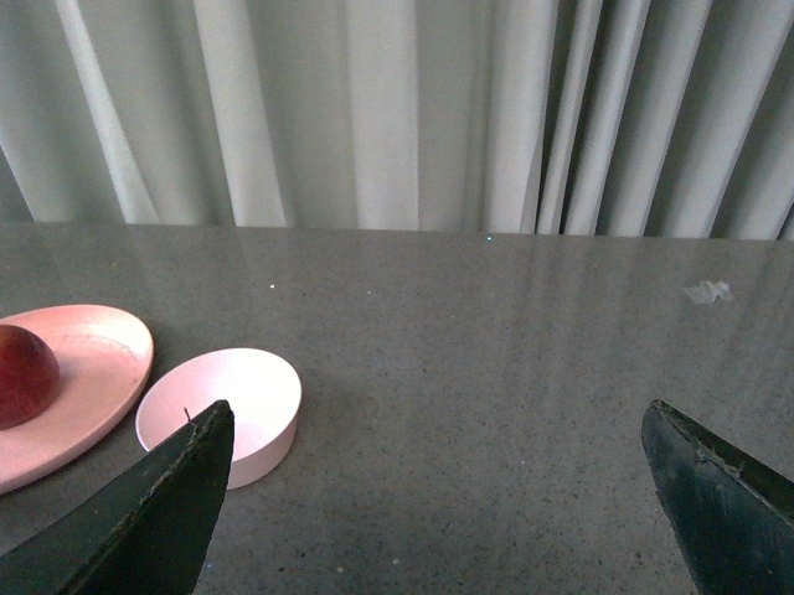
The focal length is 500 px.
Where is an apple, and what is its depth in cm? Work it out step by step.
Pixel: (24, 373)
Edge pixels: (30, 331), (30, 419)
Size in the image = 419 − 331 = 88 px
Real size ≈ 7.2 cm
Distance = focal length × real size / size in the image = 500 × 7.2 / 88 = 40.9 cm
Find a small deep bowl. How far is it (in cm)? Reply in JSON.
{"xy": [263, 397], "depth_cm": 41.7}
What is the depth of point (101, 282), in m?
0.60
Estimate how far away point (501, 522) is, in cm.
33.4
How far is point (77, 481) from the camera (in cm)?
35.9
